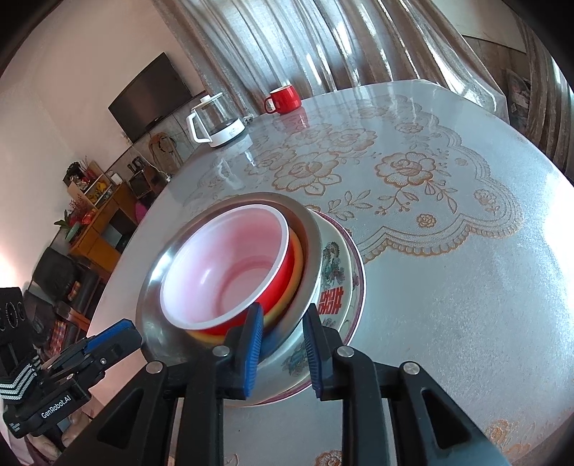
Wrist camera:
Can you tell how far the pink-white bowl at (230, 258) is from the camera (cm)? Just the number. 19
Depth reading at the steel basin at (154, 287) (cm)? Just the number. 19
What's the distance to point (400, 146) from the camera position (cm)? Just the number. 29
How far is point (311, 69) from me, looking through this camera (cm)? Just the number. 128
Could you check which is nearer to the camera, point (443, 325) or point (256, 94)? point (443, 325)
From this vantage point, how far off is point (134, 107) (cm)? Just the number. 156
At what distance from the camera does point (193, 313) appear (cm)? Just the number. 17
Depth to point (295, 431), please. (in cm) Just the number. 12
